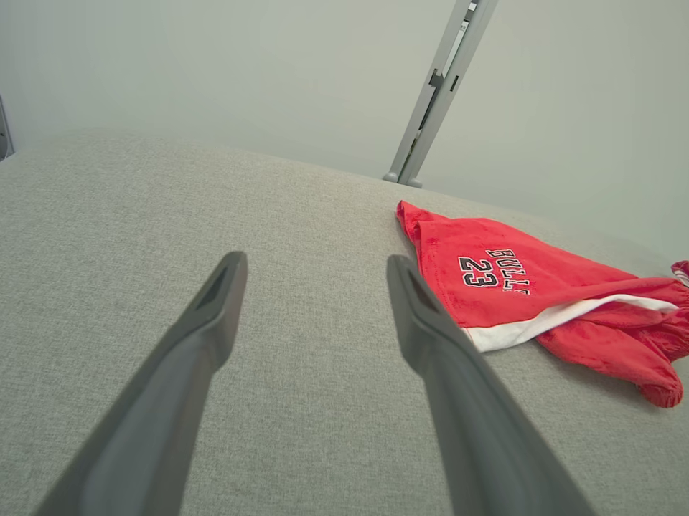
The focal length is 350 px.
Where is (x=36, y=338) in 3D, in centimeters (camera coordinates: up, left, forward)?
(-5.3, 19.8, 20.1)

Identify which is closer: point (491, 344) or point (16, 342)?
point (16, 342)

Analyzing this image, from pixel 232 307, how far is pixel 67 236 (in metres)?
0.276

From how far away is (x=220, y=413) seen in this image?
21.0 centimetres

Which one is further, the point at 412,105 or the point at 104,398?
the point at 412,105

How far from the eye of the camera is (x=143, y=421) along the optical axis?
56 mm

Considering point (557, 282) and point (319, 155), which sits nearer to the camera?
point (557, 282)

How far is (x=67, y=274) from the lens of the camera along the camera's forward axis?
24.0 cm

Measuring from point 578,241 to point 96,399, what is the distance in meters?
0.645

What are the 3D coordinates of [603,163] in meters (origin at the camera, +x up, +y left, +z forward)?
(0.249, -0.673, 0.955)

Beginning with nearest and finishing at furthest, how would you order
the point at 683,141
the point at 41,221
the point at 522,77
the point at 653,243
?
1. the point at 41,221
2. the point at 522,77
3. the point at 683,141
4. the point at 653,243

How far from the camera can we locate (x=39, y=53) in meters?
0.660

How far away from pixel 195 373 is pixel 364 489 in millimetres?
190

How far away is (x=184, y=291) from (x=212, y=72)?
0.670 m

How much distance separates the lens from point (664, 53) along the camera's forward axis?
0.795 metres

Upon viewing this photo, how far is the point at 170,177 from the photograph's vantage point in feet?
1.224

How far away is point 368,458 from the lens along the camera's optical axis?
0.224 meters

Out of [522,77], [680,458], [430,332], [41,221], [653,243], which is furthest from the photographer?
[653,243]

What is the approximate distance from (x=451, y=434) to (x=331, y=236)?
308 millimetres

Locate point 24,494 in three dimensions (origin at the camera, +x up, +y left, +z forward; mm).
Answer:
(-120, 160, 153)

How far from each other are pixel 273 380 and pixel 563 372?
0.840 ft

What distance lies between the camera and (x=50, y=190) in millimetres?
305

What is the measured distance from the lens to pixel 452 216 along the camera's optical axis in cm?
49.8
